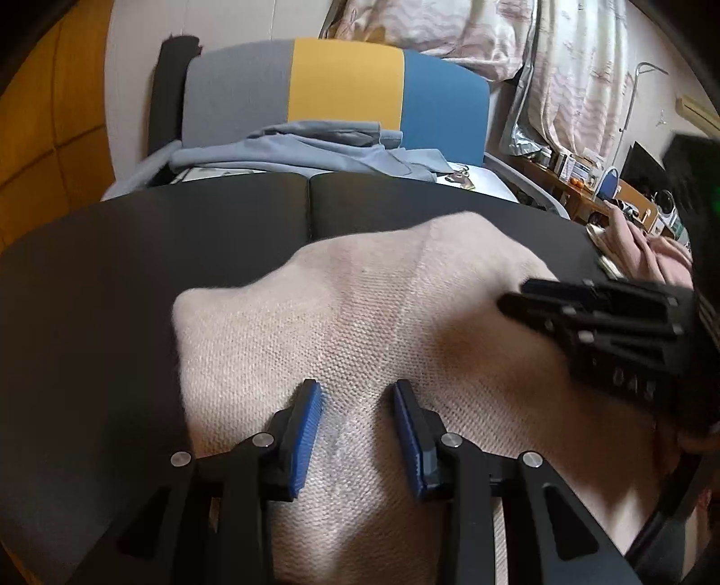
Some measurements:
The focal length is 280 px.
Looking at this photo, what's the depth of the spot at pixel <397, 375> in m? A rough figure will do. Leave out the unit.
0.12

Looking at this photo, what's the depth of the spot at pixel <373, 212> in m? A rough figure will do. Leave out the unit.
0.32

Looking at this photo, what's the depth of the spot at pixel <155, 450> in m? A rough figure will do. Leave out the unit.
0.11

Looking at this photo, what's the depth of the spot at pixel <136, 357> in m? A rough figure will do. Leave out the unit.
0.15

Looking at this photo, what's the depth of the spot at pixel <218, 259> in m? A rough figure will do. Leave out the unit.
0.23

